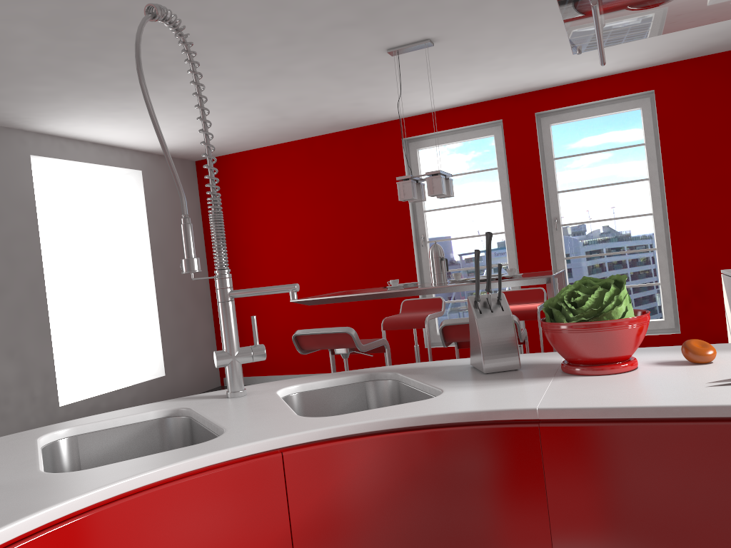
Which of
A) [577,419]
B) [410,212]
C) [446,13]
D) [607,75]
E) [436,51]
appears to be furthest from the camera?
[410,212]

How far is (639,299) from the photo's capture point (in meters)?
5.66

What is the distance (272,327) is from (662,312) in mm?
3919

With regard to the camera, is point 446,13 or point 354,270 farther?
point 354,270

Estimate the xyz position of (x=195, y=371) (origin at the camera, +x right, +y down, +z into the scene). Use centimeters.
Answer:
(-185, 106, 691)

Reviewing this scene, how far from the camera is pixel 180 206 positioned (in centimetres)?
694

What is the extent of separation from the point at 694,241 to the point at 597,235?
0.80 m

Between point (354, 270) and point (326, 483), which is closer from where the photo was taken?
point (326, 483)

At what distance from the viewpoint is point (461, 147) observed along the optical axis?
20.4ft

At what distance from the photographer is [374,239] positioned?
21.2 feet

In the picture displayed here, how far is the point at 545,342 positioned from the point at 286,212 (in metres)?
3.00

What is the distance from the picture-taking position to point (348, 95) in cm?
527

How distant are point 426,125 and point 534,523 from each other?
17.8 ft

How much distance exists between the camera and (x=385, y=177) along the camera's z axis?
6.39 m

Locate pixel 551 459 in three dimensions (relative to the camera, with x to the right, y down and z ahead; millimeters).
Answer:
(323, 323, 1101)

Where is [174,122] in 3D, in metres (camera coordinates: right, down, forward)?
(-1.65, -1.31, 5.49)

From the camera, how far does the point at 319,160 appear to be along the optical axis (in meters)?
6.66

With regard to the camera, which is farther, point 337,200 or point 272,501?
point 337,200

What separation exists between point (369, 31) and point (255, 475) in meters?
3.35

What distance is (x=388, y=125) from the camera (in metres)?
6.35

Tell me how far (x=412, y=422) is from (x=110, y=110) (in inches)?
180

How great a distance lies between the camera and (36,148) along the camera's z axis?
5296 millimetres

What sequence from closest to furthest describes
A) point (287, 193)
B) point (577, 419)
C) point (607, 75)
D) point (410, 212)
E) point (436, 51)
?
point (577, 419), point (436, 51), point (607, 75), point (410, 212), point (287, 193)
